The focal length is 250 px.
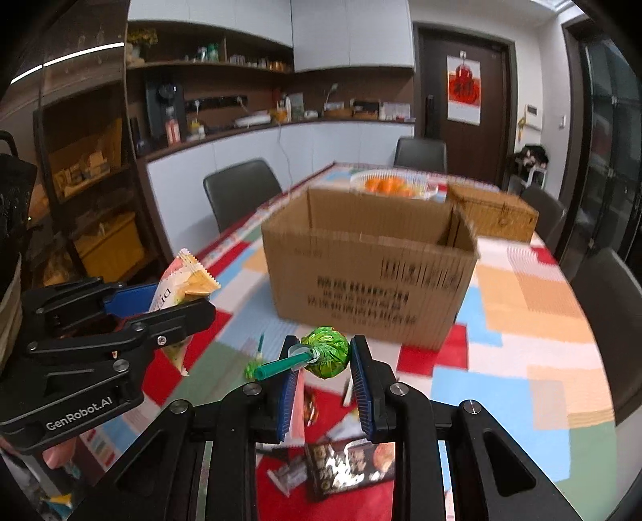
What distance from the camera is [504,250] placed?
1.594 ft

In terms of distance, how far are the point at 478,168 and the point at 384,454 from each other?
263.3 cm

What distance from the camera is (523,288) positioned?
14.73 inches

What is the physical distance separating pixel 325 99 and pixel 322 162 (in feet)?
2.255

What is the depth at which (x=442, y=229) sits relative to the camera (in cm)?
33.5

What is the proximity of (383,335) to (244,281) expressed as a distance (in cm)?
26.9

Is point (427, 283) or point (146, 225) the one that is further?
point (146, 225)

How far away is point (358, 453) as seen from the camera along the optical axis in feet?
0.589

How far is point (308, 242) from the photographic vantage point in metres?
0.253

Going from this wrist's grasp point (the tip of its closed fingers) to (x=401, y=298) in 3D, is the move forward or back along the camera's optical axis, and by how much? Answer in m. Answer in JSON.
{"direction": "forward", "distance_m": 0.127}

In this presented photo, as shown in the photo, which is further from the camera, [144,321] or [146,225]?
[146,225]

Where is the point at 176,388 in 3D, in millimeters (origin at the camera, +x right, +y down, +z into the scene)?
(-195, 147, 259)

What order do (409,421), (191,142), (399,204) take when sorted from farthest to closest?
(191,142) → (399,204) → (409,421)

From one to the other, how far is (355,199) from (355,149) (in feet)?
5.994

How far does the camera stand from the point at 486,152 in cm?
182.5

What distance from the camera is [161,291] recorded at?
4.43 inches

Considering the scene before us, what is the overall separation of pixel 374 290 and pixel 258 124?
1.537 m

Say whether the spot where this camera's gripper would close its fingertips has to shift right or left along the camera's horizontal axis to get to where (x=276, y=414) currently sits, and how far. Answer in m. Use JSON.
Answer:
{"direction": "left", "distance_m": 0.017}

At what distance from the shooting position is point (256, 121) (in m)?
1.295

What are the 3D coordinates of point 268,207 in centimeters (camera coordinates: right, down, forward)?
(-16.9, -20.7, 71.0)

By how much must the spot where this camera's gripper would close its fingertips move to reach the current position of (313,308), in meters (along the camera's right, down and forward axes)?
(-0.016, 0.005, 0.186)

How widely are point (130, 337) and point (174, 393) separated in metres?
0.250

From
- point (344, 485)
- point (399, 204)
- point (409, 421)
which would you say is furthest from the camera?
point (399, 204)

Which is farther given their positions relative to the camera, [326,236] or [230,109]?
[230,109]

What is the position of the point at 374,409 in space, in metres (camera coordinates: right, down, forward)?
(0.016, 0.043, 0.070)

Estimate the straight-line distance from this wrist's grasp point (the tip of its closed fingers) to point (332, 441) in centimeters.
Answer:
12.7

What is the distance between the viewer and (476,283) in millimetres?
400
